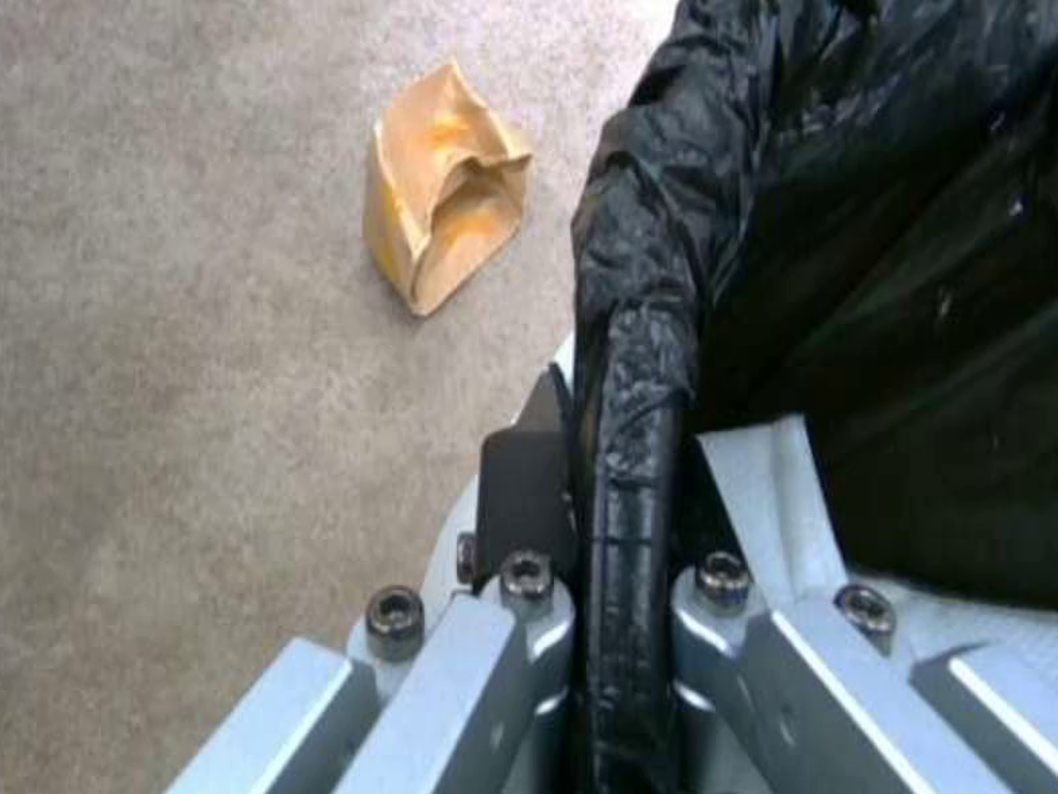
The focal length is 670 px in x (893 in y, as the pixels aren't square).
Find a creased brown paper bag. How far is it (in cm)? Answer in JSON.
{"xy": [448, 162], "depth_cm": 56.9}
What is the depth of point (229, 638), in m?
0.415
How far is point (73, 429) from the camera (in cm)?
43.9
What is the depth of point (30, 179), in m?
0.507
